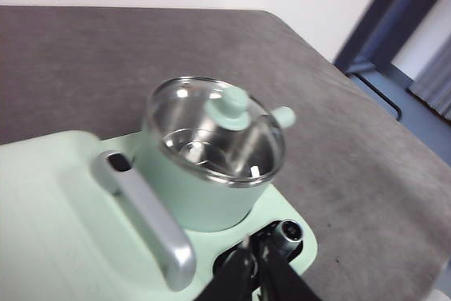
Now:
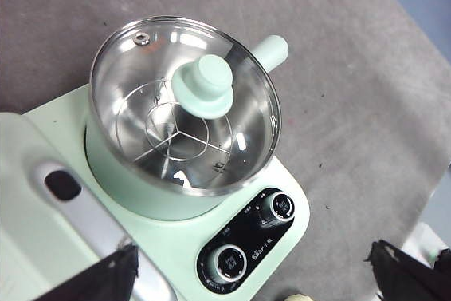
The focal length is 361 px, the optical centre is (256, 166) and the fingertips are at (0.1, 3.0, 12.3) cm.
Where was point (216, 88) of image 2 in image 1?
[238, 105]
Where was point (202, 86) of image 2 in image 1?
[228, 104]
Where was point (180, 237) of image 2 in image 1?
[201, 244]
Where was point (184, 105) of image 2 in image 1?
[214, 124]
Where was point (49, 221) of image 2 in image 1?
[102, 200]
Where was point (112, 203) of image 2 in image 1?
[157, 199]
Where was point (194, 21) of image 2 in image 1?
[223, 82]
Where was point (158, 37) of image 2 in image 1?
[195, 93]
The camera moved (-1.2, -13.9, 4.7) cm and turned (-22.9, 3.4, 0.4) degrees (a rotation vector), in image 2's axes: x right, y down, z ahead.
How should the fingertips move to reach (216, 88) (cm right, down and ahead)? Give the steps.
Same point in image 1: (238, 105)
Lens distortion: small
Corrected for the turn = (238, 105) rotated by (22.9, -3.4, -0.4) degrees = (210, -65)
Disparity in y = -65 − 88 = -153 px
Pixels from centre = -65 − 166 = -231 px
Depth = (focal length × move down − pixels from centre × move ahead) ÷ disparity = (361 × (-13.9) − (-231) × 4.7) ÷ (-153) = (-5017.9 − (-1085.7)) ÷ (-153) = -3932.2 ÷ (-153) = 25.7 cm
Right of the camera = (x − centre x) × depth ÷ focal length = (216 − 256) × 25.7 ÷ 361 = -2.8 cm
Down from the camera = (y − centre y) × depth ÷ focal length = (88 − 166) × 25.7 ÷ 361 = -5.6 cm
From the fingertips = (right, down, depth) − fingertips = (-2.8, -5.6, 25.7) − (0.1, 3.0, 12.3) = (-2.9, -8.6, 13.4) cm
Would the fingertips close on that exact spot? no
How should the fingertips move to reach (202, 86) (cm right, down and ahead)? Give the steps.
Same point in image 1: (228, 104)
Lens distortion: small
Corrected for the turn = (228, 104) rotated by (22.9, -3.4, -0.4) degrees = (198, -66)
Disparity in y = -66 − 86 = -152 px
Pixels from centre = -66 − 166 = -232 px
Depth = (focal length × move down − pixels from centre × move ahead) ÷ disparity = (361 × (-13.9) − (-232) × 4.7) ÷ (-152) = (-5017.9 − (-1090.4)) ÷ (-152) = -3927.5 ÷ (-152) = 25.8 cm
Right of the camera = (x − centre x) × depth ÷ focal length = (202 − 256) × 25.8 ÷ 361 = -3.9 cm
Down from the camera = (y − centre y) × depth ÷ focal length = (86 − 166) × 25.8 ÷ 361 = -5.7 cm
From the fingertips = (right, down, depth) − fingertips = (-3.9, -5.7, 25.8) − (0.1, 3.0, 12.3) = (-4.0, -8.7, 13.5) cm
Would the fingertips close on that exact spot? no
